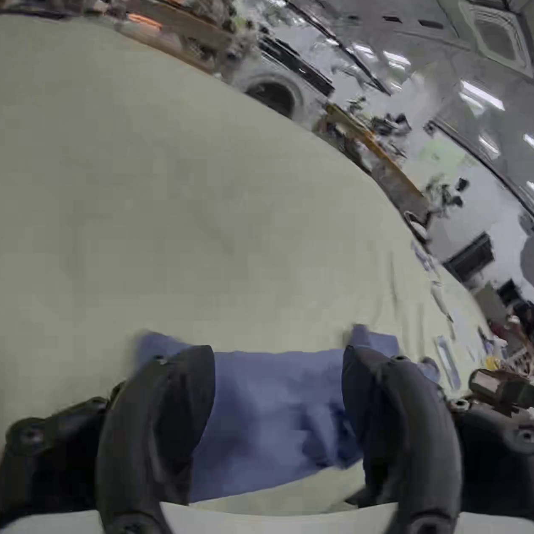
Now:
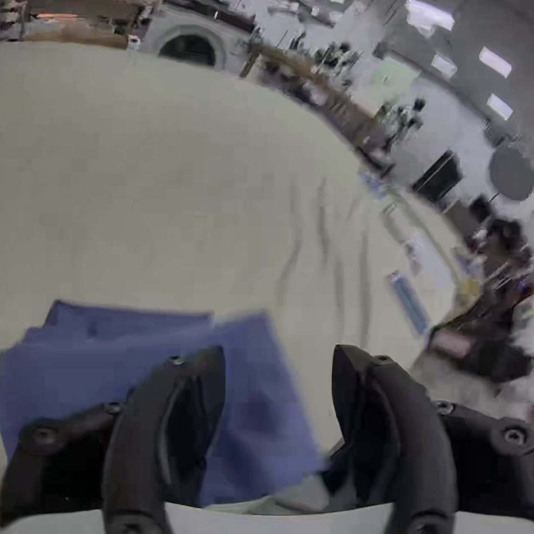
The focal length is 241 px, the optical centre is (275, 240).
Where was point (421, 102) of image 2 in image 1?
[464, 183]
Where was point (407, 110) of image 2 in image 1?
[450, 188]
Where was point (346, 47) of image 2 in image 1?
[400, 119]
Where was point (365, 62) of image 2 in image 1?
[416, 136]
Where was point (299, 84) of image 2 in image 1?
[353, 146]
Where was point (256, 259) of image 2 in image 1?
[357, 307]
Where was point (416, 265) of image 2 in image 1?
[453, 335]
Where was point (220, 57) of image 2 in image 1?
[298, 110]
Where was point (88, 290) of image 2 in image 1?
[258, 306]
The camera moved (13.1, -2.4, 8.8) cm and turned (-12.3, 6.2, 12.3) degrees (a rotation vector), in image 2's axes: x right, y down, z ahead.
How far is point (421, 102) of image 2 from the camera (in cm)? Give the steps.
In image 1: (464, 183)
Lens distortion: too large to triangulate
Depth ≈ 327.6 cm
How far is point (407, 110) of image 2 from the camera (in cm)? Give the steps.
In image 1: (450, 188)
Lens distortion: too large to triangulate
Depth ≈ 335.1 cm
